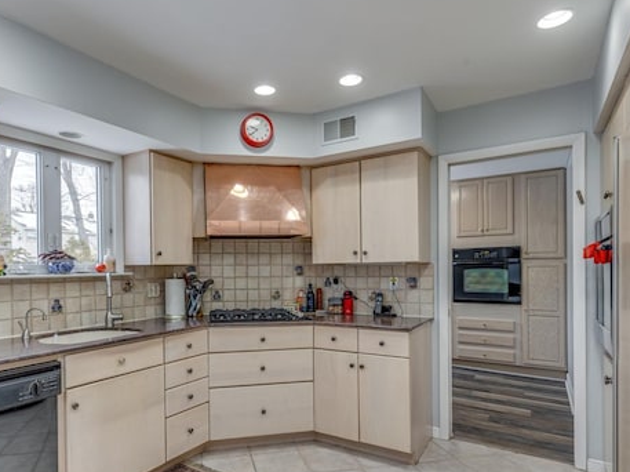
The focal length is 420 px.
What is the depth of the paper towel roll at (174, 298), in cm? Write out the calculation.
Edge pixels: (175, 277), (174, 320)
True size ≈ 33.3 cm
Apparent size = sqrt((175 - 174)^2 + (320 - 277)^2) = 43 px
Depth = focal length * true size / apparent size = 420 * 33.3 / 43 = 325.3 cm
